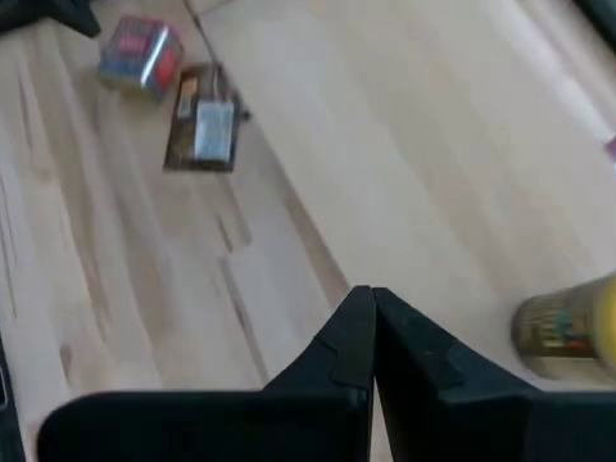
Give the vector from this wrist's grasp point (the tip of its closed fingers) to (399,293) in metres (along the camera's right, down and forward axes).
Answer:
(0.041, 0.020, 0.149)

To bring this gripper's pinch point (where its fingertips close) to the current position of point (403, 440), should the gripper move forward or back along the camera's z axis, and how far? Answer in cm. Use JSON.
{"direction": "back", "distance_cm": 3.5}

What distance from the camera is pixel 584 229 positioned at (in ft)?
0.83

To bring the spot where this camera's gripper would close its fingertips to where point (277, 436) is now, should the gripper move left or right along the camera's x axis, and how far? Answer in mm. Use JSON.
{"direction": "left", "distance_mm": 20}

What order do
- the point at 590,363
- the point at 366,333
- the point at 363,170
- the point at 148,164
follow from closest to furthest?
1. the point at 366,333
2. the point at 590,363
3. the point at 363,170
4. the point at 148,164

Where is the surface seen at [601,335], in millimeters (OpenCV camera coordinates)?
(109, 39, 146)

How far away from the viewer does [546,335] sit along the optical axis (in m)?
0.20

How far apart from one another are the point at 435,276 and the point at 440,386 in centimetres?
21.0

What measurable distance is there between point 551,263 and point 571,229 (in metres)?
0.03

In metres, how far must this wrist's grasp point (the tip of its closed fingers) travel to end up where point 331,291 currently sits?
0.30

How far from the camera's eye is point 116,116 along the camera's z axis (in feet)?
1.64

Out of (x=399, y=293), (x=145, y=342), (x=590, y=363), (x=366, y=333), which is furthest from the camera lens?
(x=145, y=342)

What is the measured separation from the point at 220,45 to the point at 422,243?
218mm

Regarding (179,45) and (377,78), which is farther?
(179,45)

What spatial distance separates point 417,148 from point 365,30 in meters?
0.11

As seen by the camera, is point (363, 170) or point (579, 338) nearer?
point (579, 338)

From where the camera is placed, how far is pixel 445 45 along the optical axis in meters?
0.30

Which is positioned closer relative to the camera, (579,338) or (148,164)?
(579,338)

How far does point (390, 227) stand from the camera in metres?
0.27

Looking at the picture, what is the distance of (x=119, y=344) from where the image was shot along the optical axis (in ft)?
1.38

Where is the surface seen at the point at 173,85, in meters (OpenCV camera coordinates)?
(-0.158, -0.172, 0.500)

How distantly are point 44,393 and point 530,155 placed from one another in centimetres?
48.0

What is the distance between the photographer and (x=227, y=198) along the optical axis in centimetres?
45.2

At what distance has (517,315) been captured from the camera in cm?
24.4

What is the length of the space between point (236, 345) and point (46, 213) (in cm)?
26.3

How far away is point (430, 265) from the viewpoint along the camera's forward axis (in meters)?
0.26

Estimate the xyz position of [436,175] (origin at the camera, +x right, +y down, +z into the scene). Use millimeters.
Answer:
(87, -38, 276)
